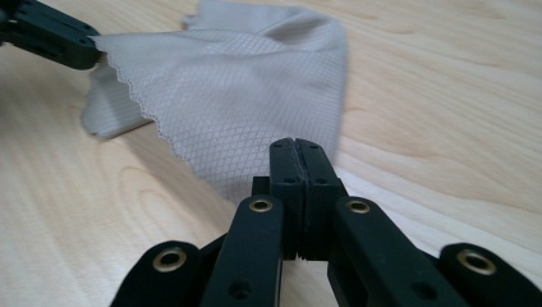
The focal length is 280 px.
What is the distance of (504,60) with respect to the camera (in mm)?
196

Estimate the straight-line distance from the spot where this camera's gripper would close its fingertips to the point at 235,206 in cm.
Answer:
4.6

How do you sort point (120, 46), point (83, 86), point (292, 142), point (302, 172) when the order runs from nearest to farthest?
1. point (302, 172)
2. point (292, 142)
3. point (120, 46)
4. point (83, 86)

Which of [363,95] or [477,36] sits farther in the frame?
[477,36]

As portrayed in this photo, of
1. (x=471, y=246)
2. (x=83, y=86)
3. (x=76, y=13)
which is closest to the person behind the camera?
(x=471, y=246)

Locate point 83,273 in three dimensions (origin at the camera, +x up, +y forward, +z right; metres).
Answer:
(-0.057, 0.131, -0.089)

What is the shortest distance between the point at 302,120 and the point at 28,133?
0.180 meters

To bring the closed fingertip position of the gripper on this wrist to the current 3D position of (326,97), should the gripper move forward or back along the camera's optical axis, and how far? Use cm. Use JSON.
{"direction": "forward", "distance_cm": 6.4}

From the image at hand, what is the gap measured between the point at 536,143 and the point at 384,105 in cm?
8.5

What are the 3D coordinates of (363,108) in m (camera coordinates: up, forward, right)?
(0.030, 0.178, 0.060)

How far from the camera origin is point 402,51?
207 mm

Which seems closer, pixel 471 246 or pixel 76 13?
pixel 471 246

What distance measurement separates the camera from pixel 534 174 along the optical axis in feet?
0.481

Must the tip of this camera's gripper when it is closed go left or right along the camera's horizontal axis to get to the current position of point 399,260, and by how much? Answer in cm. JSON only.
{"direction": "right", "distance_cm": 1.7}

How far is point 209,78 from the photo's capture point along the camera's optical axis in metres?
0.137

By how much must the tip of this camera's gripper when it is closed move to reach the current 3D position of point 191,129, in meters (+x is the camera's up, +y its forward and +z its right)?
(0.018, 0.003, -0.042)

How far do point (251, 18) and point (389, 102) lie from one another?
128mm

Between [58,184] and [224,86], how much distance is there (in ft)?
0.377

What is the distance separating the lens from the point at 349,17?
0.236m

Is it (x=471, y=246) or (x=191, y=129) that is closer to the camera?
(x=471, y=246)

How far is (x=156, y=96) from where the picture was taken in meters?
0.125

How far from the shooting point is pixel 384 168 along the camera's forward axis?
6.02 inches

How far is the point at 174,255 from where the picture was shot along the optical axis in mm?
61

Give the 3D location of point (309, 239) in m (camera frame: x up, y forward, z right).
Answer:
(-0.025, 0.081, 0.012)

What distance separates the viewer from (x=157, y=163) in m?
0.164

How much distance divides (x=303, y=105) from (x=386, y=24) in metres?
0.125

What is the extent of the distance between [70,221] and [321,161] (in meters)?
0.138
